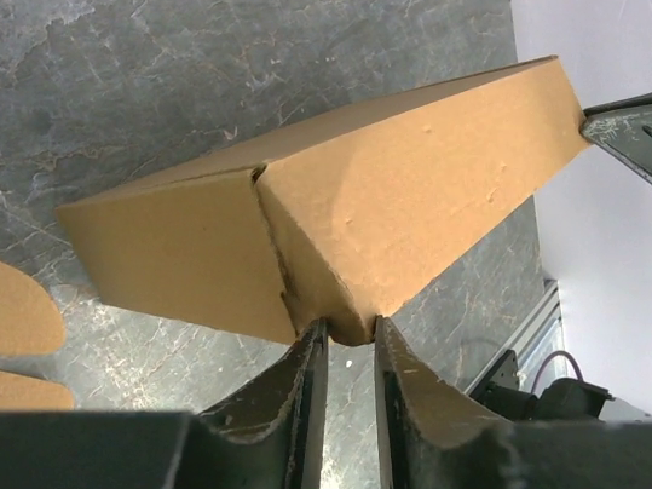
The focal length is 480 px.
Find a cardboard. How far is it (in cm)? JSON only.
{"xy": [328, 216], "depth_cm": 14.4}
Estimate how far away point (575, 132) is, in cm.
29.6
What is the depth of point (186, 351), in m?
0.316
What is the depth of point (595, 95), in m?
0.662
